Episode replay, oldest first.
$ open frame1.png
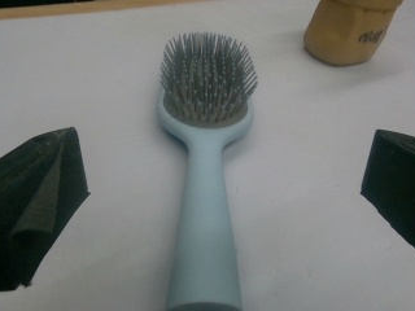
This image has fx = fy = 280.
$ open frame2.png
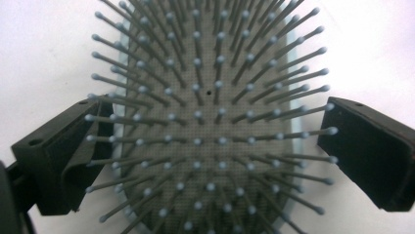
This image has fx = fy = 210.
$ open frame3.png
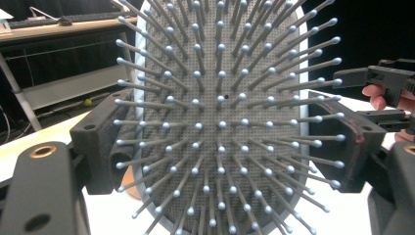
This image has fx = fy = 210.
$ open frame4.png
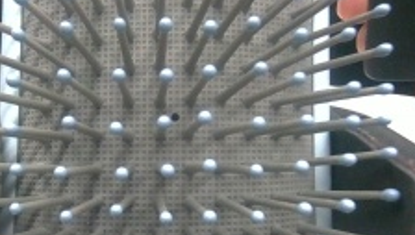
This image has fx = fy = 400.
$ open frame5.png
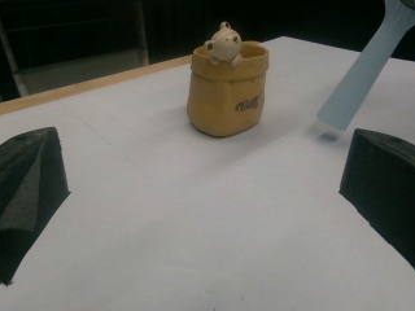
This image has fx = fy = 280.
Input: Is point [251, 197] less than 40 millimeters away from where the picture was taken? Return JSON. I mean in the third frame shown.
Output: {"estimate": false}
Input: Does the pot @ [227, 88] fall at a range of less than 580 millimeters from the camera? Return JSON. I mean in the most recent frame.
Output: {"estimate": true}
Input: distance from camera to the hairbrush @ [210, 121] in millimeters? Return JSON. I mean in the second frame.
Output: {"estimate_mm": 91}
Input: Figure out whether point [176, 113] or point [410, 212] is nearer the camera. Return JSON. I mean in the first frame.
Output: {"estimate": "point [410, 212]"}
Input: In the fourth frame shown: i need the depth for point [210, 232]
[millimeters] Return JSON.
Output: {"estimate_mm": 94}
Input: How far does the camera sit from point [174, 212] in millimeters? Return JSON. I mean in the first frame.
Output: {"estimate_mm": 224}
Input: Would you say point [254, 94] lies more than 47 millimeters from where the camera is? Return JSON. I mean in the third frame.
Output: {"estimate": true}
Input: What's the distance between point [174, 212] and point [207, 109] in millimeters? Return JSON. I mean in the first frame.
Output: {"estimate_mm": 93}
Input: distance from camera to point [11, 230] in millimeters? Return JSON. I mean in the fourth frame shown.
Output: {"estimate_mm": 79}
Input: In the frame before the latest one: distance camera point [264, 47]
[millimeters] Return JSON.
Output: {"estimate_mm": 106}
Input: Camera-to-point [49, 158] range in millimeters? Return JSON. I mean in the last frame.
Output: {"estimate_mm": 78}
